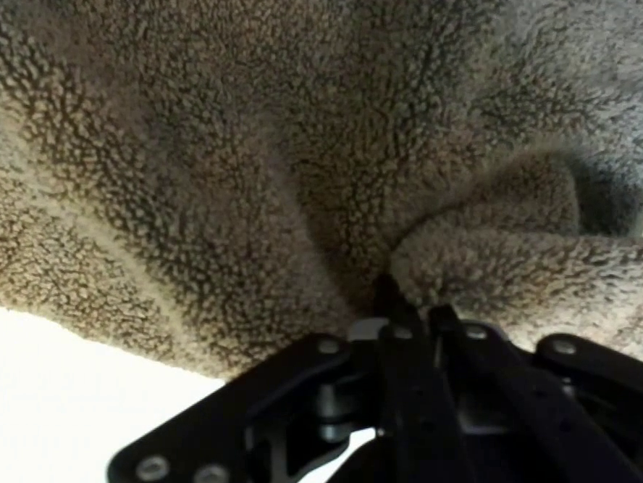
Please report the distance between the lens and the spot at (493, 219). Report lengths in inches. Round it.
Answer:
~6 inches
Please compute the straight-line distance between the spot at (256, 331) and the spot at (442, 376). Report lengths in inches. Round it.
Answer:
~3 inches
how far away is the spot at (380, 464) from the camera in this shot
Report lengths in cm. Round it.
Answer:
~9 centimeters
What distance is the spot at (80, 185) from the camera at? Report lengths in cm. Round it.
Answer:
~16 centimeters
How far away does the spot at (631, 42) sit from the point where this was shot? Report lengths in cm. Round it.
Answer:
~17 centimeters
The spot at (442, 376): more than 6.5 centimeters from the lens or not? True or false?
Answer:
True
